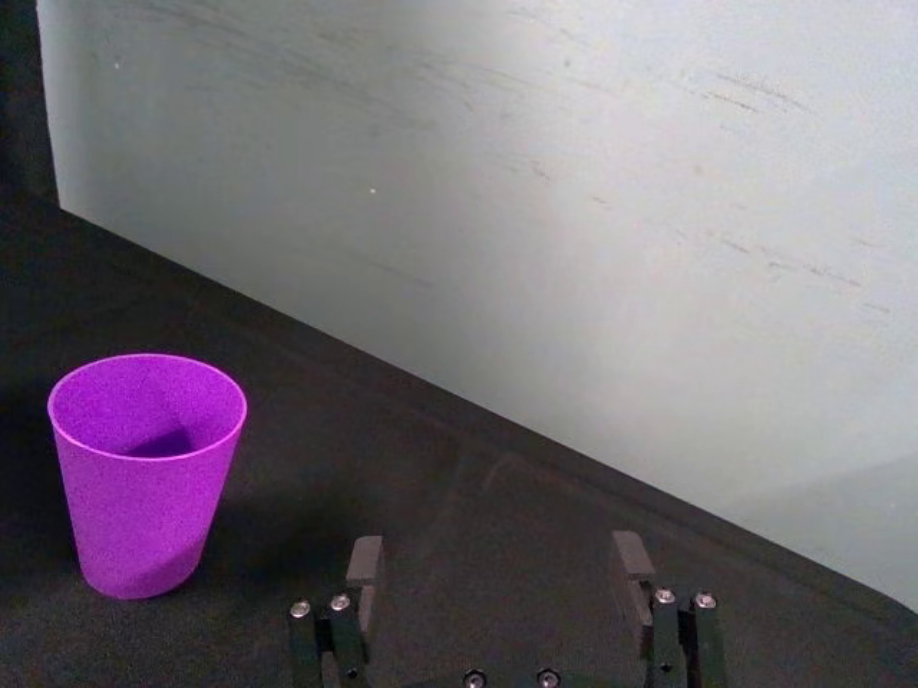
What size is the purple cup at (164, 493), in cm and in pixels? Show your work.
True span ≈ 9.6 cm
Edge pixels: (136, 355), (183, 581)
Span in the image = √((183 - 136)² + (581 - 355)²) = 231 px
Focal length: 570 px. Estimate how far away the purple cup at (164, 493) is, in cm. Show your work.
Depth = focal length × true span / span in the image = 570 × 9.6 / 231 = 23.7 cm
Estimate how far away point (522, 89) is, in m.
0.618
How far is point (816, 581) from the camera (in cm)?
35.8
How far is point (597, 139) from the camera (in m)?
0.612
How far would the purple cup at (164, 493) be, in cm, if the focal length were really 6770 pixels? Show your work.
Depth = focal length × true span / span in the image = 6770 × 9.6 / 231 = 281.4 cm
